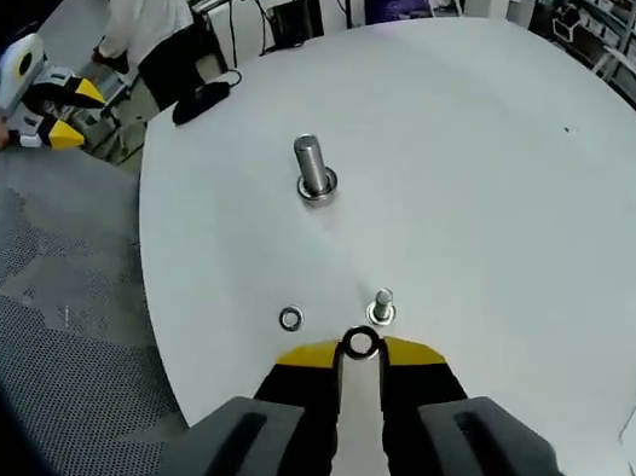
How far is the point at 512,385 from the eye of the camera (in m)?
0.13

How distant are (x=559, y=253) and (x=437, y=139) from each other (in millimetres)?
178

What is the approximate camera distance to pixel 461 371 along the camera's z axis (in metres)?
0.14

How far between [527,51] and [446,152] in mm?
559

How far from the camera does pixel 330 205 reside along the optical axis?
0.23 metres

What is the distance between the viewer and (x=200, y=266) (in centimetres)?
22.6

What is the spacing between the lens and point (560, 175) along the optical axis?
19.1 cm

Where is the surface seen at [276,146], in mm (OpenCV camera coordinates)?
(-50, -103, 277)

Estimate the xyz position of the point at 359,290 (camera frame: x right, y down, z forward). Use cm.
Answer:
(3.1, 4.0, 18.9)

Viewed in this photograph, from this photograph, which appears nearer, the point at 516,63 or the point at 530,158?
the point at 530,158

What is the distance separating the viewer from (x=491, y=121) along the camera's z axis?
9.54 inches

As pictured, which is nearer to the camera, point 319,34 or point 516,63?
point 516,63

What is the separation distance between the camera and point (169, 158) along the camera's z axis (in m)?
0.32

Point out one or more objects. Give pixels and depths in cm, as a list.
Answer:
- stud (313,168): 19.3 cm
- table (528,180): 19.7 cm

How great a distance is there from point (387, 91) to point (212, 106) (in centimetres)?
28.1

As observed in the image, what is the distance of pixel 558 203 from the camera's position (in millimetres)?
179

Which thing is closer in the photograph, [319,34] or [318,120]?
[318,120]

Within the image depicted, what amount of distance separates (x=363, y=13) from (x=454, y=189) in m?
2.27
